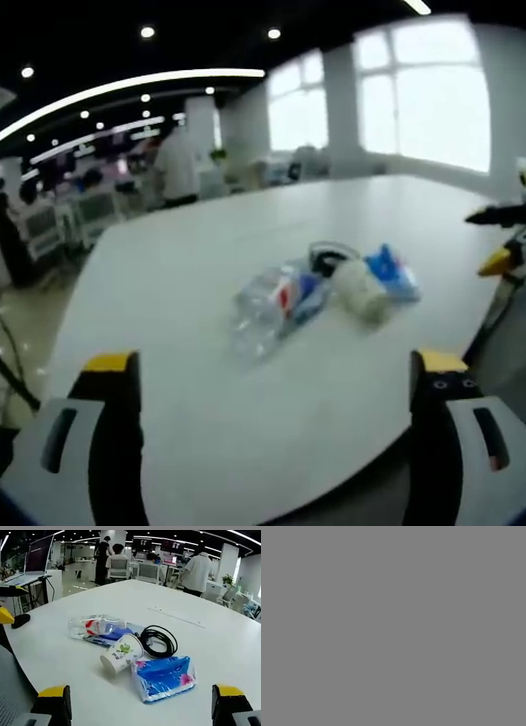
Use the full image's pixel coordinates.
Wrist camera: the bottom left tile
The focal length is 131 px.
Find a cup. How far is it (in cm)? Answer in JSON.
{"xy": [121, 653], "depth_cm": 26.7}
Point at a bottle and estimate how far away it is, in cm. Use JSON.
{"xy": [98, 628], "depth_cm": 35.3}
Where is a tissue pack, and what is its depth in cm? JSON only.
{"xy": [163, 676], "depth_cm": 26.5}
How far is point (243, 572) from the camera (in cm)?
390.8
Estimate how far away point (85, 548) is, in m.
4.879
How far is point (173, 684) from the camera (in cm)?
26.1
